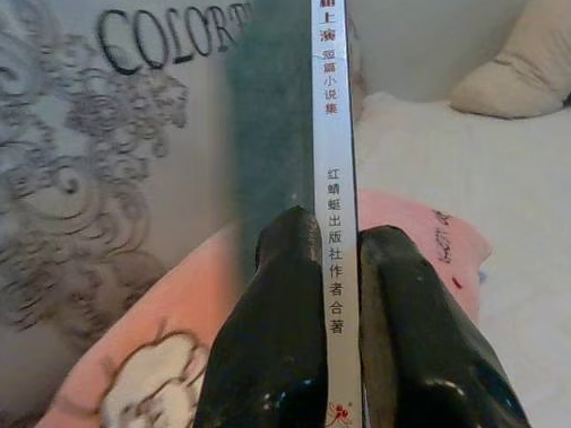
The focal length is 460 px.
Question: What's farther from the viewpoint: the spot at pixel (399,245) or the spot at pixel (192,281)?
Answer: spot at pixel (192,281)

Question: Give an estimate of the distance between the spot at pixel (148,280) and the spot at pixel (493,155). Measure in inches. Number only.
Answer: 25.6

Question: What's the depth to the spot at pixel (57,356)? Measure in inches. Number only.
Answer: 13.1

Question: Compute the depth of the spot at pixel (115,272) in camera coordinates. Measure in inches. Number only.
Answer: 15.1

